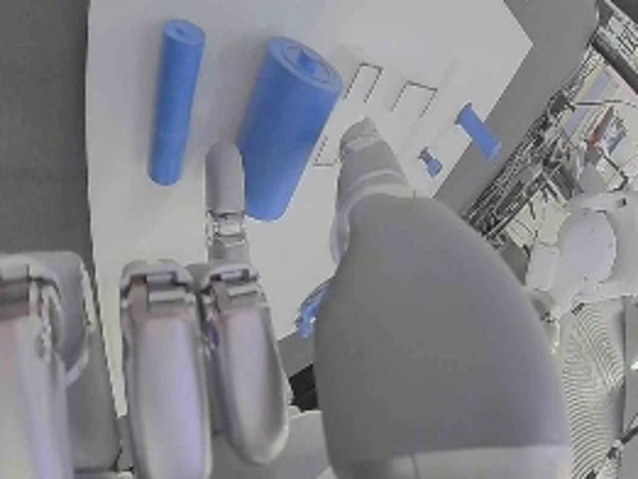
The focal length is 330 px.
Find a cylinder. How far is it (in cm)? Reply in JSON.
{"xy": [292, 96], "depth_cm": 12.6}
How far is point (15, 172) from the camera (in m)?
0.094
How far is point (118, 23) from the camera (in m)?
0.090
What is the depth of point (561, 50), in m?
0.375
